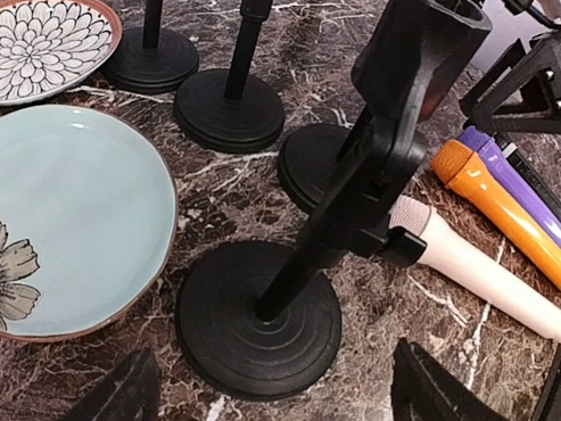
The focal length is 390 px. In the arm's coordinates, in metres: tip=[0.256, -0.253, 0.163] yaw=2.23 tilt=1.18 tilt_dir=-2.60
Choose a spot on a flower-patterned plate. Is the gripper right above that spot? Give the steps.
Flower-patterned plate: at (52, 211)
Where the gripper would land: (209, 416)
Offset right in the picture ~ -0.128 m
Offset up in the picture ~ 0.124 m
Picture right, in the arm's axes = (cos(yaw), sin(yaw)) = (cos(2.23), sin(2.23)) = (-0.612, 0.790)
Picture up, in the arm's axes = (-sin(yaw), cos(yaw)) = (-0.790, -0.612)
Move = offset right * picture right + offset up * picture up = -0.128 * (-0.612, 0.790) + 0.124 * (-0.790, -0.612) = (-0.020, -0.177) m
Target = tip + move = (0.256, -0.253) + (-0.020, -0.177) = (0.236, -0.430) m
Distance to move = sqrt((-0.020)**2 + (-0.177)**2) = 0.178 m
Lined up (within 0.02 m)? 0.178 >= 0.02, so no
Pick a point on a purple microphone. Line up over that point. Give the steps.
Purple microphone: at (558, 233)
Where the gripper would land: (209, 416)
Offset right in the picture ~ 0.360 m
Offset up in the picture ~ 0.148 m
Picture right, in the arm's axes = (cos(yaw), sin(yaw)) = (cos(2.23), sin(2.23)) = (-0.612, 0.790)
Picture up, in the arm's axes = (-sin(yaw), cos(yaw)) = (-0.790, -0.612)
Move = offset right * picture right + offset up * picture up = 0.360 * (-0.612, 0.790) + 0.148 * (-0.790, -0.612) = (-0.337, 0.194) m
Target = tip + move = (0.256, -0.253) + (-0.337, 0.194) = (-0.081, -0.059) m
Distance to move = sqrt((-0.337)**2 + 0.194**2) = 0.389 m
Lined up already (within 0.02 m)? 0.389 >= 0.02, so no
